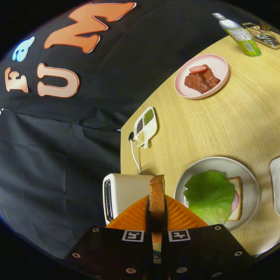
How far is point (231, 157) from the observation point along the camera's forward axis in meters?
0.22

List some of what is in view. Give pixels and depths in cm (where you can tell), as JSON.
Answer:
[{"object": "metal rack", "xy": [264, 35]}, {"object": "grey plate", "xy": [247, 177], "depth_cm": 16.3}, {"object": "leafy greens", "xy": [210, 196], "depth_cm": 20.7}, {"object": "white toaster", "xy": [122, 192], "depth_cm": 30.1}, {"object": "green bottle", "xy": [240, 34]}, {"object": "white cable", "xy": [134, 156]}]

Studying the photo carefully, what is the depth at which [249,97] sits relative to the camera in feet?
0.64

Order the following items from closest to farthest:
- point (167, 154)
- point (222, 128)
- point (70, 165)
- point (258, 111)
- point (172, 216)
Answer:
point (172, 216)
point (258, 111)
point (222, 128)
point (167, 154)
point (70, 165)

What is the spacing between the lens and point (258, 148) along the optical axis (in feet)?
0.55

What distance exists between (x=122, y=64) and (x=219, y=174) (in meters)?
0.60

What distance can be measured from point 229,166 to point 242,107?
15.7 centimetres

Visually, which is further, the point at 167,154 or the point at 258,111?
the point at 167,154

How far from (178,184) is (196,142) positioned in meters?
0.14

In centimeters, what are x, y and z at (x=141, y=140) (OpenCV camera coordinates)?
(0.5, -0.1, 53.7)

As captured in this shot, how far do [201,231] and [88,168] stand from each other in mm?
994

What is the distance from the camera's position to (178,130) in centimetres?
38.2

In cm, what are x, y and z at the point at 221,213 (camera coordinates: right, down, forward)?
(15.3, 16.7, 17.1)

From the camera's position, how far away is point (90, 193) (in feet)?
2.82

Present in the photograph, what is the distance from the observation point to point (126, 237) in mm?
60

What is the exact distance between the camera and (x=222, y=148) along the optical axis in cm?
24.4

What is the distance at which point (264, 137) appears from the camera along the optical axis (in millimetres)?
158

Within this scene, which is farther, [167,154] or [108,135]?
[108,135]
